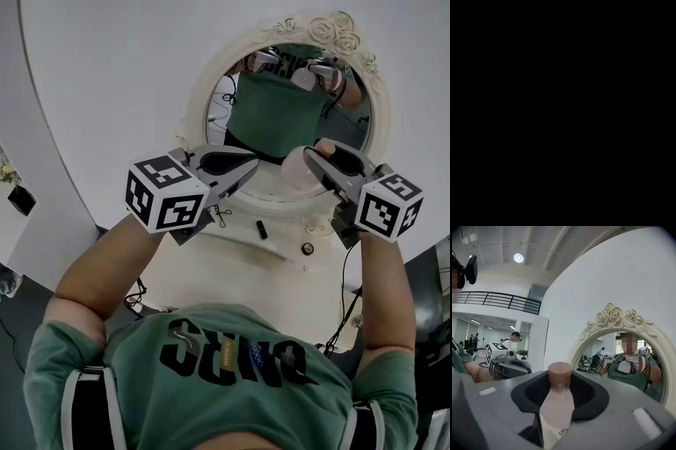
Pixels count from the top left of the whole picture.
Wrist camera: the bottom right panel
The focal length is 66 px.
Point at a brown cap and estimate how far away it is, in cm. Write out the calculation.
Pixel: (559, 371)
Endpoints: (559, 361), (559, 383)
Apparent size = 383 − 361 = 22 px
Real size ≈ 3.4 cm
Distance = focal length × real size / apparent size = 66 × 3.4 / 22 = 10.2 cm
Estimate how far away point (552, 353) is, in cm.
67.8
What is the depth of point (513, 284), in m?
2.505
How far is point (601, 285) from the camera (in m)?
0.244
